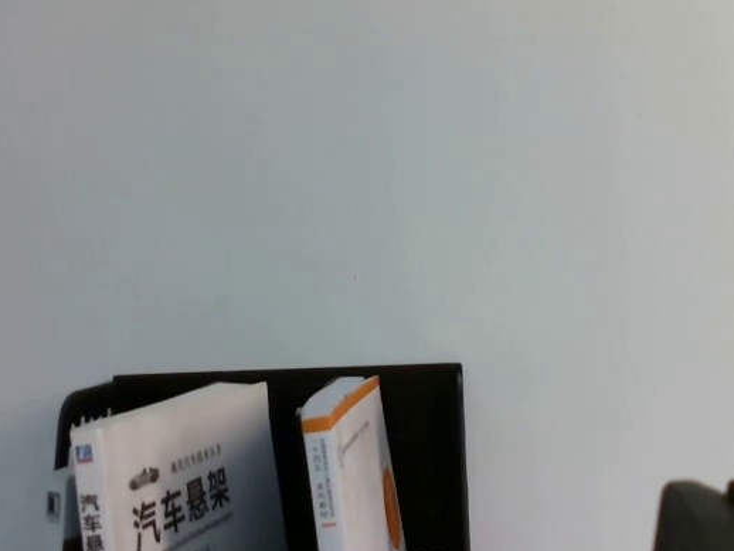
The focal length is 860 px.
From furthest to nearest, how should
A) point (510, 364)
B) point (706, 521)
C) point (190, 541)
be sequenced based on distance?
point (510, 364)
point (190, 541)
point (706, 521)

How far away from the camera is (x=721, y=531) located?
0.10 metres

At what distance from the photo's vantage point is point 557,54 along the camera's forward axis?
0.56 metres

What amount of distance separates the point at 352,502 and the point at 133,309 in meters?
0.23

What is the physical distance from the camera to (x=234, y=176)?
58.4 centimetres

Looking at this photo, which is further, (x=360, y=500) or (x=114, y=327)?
(x=114, y=327)

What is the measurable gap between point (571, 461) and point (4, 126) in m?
0.45

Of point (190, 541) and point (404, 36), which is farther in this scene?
point (404, 36)

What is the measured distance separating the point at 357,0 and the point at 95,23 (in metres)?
0.18

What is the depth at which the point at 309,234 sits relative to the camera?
580 mm

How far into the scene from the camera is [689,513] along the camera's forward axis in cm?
10.2

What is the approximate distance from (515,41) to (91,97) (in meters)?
0.28

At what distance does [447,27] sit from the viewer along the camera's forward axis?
1.855ft

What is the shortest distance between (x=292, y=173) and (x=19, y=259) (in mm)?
200

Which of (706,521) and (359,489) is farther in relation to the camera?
(359,489)

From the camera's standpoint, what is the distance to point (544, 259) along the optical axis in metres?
0.56

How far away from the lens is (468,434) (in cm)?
57.0

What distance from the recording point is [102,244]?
59.6 cm

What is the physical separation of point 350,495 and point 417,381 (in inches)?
4.94

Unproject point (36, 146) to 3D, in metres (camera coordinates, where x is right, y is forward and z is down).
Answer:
(-0.226, 0.600, -0.088)

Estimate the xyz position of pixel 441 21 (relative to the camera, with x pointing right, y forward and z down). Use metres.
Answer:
(0.048, 0.566, -0.164)

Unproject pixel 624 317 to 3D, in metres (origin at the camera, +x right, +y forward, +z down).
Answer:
(0.166, 0.554, 0.028)

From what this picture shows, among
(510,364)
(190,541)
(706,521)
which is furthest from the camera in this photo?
(510,364)
